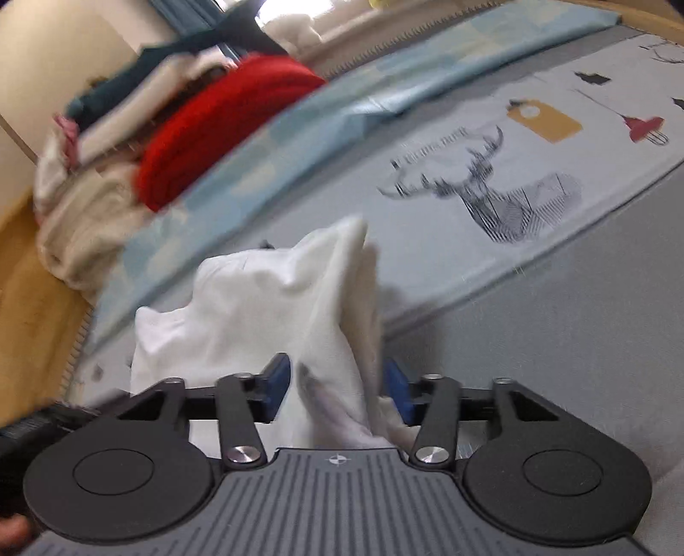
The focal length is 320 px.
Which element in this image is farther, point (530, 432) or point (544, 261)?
point (544, 261)

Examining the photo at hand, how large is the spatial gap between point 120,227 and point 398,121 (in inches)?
32.82

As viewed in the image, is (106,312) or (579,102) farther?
(106,312)

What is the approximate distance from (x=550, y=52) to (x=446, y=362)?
664 millimetres

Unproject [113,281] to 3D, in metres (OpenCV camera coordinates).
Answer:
(-0.730, -0.017, 0.851)

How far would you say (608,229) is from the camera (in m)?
0.201

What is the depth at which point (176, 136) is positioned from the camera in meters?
0.667

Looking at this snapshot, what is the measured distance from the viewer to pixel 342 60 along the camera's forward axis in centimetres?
101.8

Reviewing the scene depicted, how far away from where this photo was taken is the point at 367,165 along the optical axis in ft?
1.586

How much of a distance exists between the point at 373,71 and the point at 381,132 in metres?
0.262

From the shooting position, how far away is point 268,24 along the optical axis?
0.942 metres

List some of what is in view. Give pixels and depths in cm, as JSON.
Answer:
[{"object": "grey mat", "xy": [577, 342], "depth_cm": 17.6}]

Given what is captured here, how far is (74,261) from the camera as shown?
852mm

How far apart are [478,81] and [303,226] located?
429 millimetres

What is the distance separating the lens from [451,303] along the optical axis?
0.849ft

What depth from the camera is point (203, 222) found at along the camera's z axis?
0.696 metres

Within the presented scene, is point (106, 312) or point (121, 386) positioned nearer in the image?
point (121, 386)

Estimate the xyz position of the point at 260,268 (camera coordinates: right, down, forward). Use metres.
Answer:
(-0.051, -0.012, 0.202)
